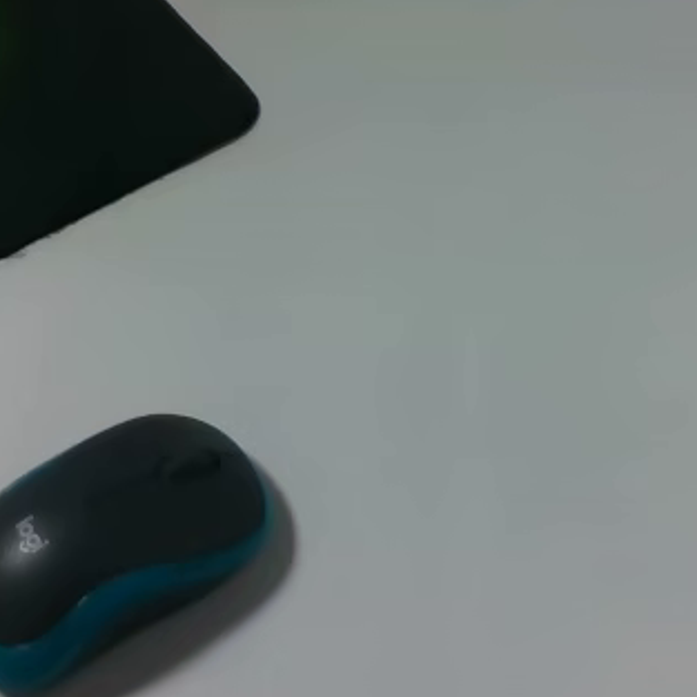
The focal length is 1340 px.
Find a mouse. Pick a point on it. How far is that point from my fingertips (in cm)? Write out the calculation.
Where the fingertips would meet: at (411, 631), depth ≈ 12.0 cm
Mouse: at (108, 553), depth ≈ 37.0 cm
Forward = object depth − fingertip depth = 37.0 − 12.0 = 25.0 cm
Right of the fingertips ≈ -7.4 cm
Down from the fingertips ≈ 4.2 cm
Total distance = √(forward² + right² + down²) = √(25.0² + (-7.4)² + 4.2²) = 26.4 cm
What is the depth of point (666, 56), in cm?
52.4
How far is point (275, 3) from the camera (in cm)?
56.2
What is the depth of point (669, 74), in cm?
51.8
